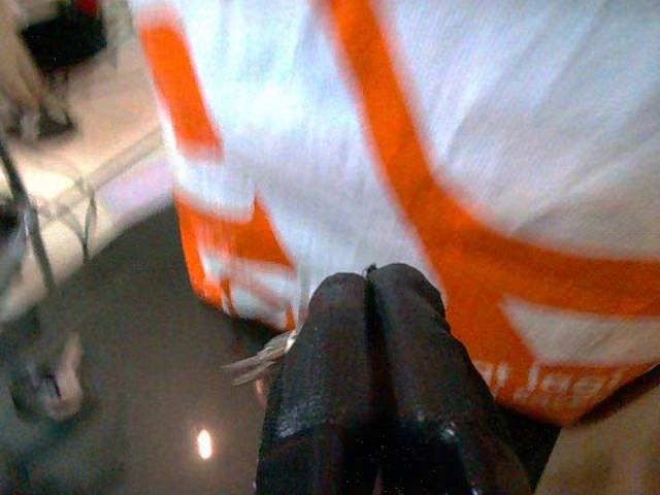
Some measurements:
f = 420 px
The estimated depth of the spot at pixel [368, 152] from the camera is 14.3cm.
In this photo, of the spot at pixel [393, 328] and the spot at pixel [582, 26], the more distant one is the spot at pixel [582, 26].
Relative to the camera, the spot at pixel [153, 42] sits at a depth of 17.2cm.
